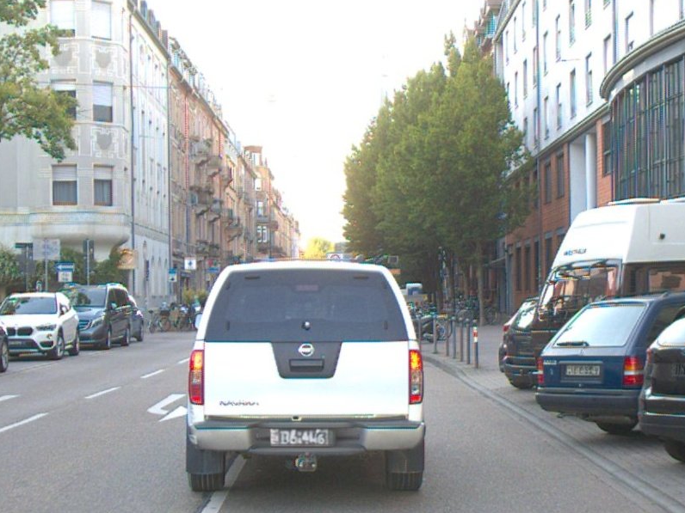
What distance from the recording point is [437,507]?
33.0ft

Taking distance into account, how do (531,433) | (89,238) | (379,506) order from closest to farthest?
(379,506), (531,433), (89,238)

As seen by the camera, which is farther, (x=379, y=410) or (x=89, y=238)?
(x=89, y=238)

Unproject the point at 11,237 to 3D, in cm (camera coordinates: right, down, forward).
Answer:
(-1504, -83, 6355)

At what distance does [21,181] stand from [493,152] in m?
21.9

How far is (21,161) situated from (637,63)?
34352 millimetres

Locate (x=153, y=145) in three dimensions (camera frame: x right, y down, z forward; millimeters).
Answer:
(-10855, -6106, 80381)

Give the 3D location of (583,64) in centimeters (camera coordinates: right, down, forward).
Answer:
(913, -697, 5274)

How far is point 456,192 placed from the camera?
56882 millimetres

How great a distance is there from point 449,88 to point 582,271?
40851mm

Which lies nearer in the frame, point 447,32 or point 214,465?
point 214,465

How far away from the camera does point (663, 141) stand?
35.8m

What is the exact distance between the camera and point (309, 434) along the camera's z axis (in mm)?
9811

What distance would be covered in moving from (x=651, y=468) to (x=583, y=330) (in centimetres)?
268

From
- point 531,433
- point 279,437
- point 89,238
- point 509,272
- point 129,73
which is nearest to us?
point 279,437

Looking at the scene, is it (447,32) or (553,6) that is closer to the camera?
(553,6)

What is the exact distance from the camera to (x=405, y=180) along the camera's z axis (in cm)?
5870

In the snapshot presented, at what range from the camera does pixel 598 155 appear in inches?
1946

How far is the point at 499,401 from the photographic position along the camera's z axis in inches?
797

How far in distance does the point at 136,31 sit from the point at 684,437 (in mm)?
65124

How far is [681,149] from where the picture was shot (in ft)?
113

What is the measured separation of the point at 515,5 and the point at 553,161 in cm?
1497

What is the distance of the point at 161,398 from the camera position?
20891 mm
